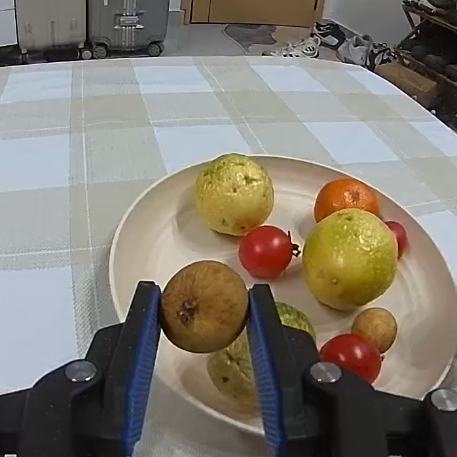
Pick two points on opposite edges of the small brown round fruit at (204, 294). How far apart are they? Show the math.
True size ≈ 2.9 cm
Edges: (204, 261), (204, 353)
Size in the image = 353 − 261 = 92 px
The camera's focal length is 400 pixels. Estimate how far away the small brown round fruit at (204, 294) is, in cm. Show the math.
Distance = focal length × true size / size in the image = 400 × 2.9 / 92 = 12.6 cm
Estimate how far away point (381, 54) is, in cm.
190.3
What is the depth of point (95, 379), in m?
0.076
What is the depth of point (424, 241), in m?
0.255
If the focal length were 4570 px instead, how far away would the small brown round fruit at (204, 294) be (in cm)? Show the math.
Distance = focal length × true size / size in the image = 4570 × 2.9 / 92 = 144.1 cm
